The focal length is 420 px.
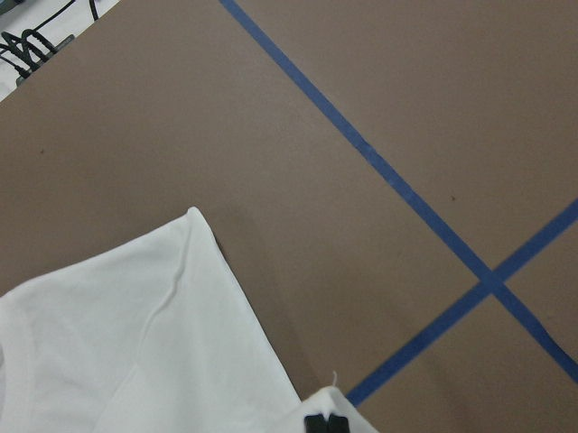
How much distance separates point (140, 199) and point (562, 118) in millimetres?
325

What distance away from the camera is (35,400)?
0.32 m

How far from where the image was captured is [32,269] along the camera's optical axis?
35.0 cm

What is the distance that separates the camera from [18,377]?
0.33m

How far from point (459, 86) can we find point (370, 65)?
0.229 ft

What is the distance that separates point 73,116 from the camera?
1.246ft

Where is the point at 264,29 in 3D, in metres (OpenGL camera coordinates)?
(-0.023, 0.162, -0.363)

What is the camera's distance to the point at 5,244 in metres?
0.36

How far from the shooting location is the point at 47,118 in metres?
0.39

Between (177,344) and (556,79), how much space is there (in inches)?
13.24

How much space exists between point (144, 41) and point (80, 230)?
18.2cm

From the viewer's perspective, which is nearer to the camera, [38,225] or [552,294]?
[552,294]

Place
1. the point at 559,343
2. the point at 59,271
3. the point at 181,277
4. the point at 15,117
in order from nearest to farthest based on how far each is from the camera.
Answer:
1. the point at 559,343
2. the point at 181,277
3. the point at 59,271
4. the point at 15,117

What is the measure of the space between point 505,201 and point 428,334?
10.6cm

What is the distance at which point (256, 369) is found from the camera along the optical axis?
0.29m

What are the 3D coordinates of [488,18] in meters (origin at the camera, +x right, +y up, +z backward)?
(0.154, 0.153, -0.324)

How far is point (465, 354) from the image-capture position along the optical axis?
0.27 m

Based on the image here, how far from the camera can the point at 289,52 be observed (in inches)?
13.85

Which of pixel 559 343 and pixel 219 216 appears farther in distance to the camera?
pixel 219 216

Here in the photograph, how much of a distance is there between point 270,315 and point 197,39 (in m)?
0.25

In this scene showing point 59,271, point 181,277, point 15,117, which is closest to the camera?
point 181,277

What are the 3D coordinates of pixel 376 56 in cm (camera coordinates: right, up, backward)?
(6.9, 12.8, -33.5)

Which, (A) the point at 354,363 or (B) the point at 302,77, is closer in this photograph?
(A) the point at 354,363
